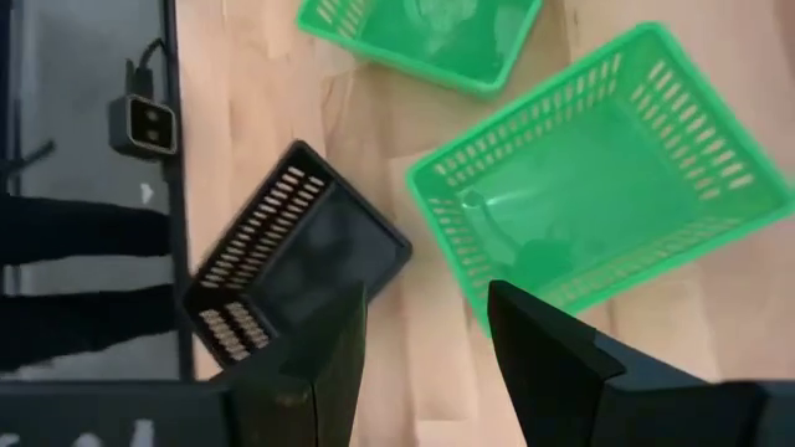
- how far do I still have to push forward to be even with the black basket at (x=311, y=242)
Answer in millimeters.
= 201
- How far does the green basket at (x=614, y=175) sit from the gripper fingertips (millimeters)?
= 199
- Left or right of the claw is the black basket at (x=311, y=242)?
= left
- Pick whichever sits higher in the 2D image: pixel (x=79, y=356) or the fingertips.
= the fingertips
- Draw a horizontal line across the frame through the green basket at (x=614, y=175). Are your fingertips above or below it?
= below
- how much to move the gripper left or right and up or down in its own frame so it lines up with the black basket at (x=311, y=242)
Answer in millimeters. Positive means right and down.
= (-77, 69)
